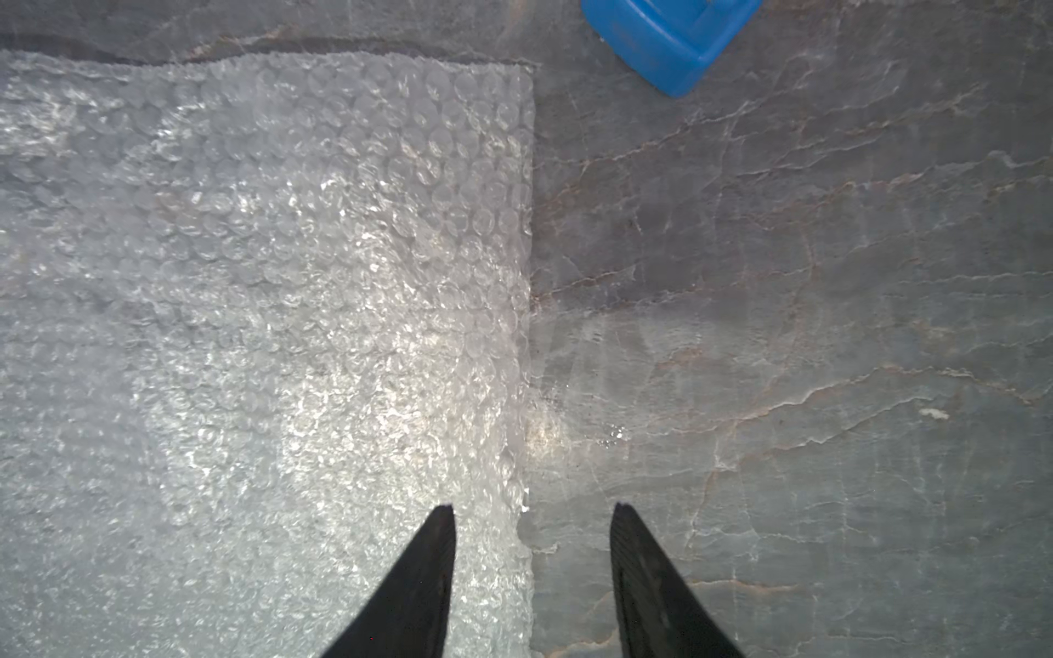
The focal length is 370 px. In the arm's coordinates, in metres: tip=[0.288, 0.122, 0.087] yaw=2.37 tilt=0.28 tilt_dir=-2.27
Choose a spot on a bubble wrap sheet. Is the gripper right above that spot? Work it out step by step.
Bubble wrap sheet: pixel (265, 240)
Where the gripper would land: (535, 404)
Error right in the picture ≈ -0.119 m
Error up in the picture ≈ 0.069 m
Picture right, in the arm's axes = (cos(yaw), sin(yaw)) = (cos(2.37), sin(2.37)) = (-0.717, 0.697)
Picture up, in the arm's axes = (-sin(yaw), cos(yaw)) = (-0.697, -0.717)
Move = error right × picture right + error up × picture up = -0.119 × (-0.717, 0.697) + 0.069 × (-0.697, -0.717) = (0.037, -0.132) m
New position = tip + move = (0.288, 0.122) + (0.037, -0.132) = (0.325, -0.010) m
Distance to move = √(0.037² + (-0.132)²) = 0.137 m
Lined up (within 0.02 m)? 0.137 ≥ 0.02, so no
